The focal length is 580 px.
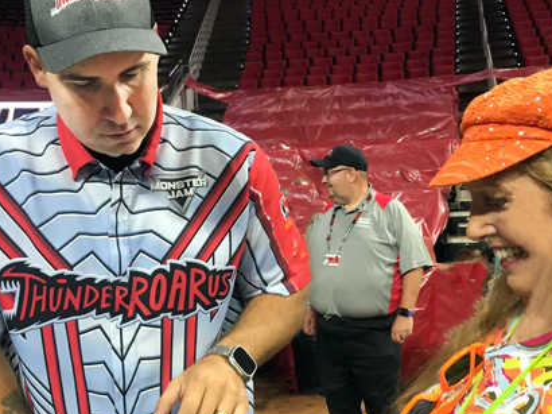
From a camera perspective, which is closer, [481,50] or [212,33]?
[481,50]

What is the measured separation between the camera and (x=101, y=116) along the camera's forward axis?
1.07m

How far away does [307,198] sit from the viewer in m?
6.06

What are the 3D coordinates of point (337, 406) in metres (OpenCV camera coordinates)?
(0.38, 1.22, 3.52)

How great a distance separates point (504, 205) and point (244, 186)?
0.53 meters

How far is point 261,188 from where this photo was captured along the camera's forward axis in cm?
126

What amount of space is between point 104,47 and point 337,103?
751 centimetres

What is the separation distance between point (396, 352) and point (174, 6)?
49.9 feet

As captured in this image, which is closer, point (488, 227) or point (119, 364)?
point (488, 227)

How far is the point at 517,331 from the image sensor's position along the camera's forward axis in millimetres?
1036

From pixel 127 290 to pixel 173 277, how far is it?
0.09 metres

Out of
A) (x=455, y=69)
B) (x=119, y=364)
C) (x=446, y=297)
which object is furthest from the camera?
(x=455, y=69)

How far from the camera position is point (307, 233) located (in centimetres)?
374

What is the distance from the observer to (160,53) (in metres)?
1.04

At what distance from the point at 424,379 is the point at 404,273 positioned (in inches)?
90.7

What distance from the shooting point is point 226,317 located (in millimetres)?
1266

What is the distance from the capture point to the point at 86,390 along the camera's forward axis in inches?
45.0

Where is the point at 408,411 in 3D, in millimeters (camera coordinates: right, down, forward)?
(254, 392, 1101)

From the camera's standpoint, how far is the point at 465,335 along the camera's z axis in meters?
1.19

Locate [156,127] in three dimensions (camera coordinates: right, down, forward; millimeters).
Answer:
(-246, -163, 1205)

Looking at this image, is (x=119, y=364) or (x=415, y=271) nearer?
(x=119, y=364)

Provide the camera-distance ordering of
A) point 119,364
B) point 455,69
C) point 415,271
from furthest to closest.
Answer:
point 455,69
point 415,271
point 119,364

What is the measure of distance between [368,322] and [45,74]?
2.69 m
